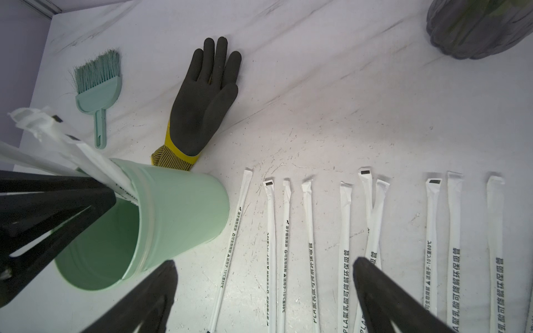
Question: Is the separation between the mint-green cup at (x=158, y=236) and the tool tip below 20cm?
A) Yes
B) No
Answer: A)

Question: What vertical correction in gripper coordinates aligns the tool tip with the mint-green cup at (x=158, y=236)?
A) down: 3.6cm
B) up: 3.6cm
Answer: A)

